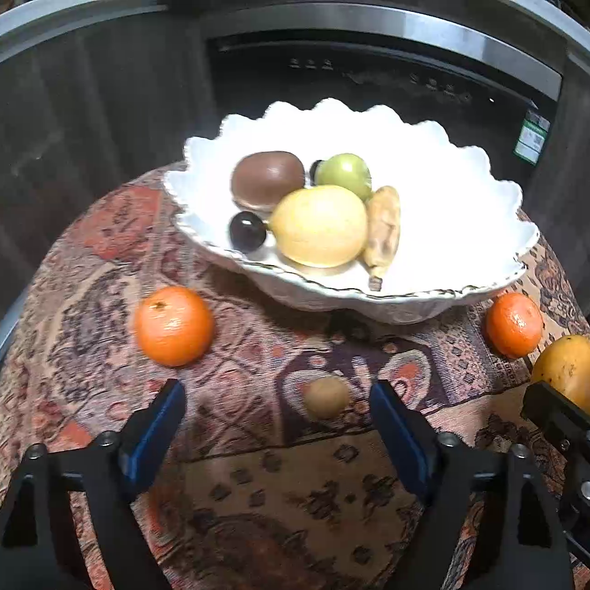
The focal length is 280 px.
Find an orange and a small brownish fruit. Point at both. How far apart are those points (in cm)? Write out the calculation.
Orange: pixel (173, 326), depth ≈ 14.3 cm
Small brownish fruit: pixel (326, 396), depth ≈ 13.2 cm
Difference in the image plane ≈ 8.7 cm
Depth difference = 14.3 - 13.2 = 1.1 cm
Straight-line distance = sqrt(difference in the image plane^2 + depth difference^2) = sqrt(8.7^2 + 1.1^2) = 8.8 cm
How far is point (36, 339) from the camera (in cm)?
17.6
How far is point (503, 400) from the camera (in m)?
0.130
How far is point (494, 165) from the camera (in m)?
0.300
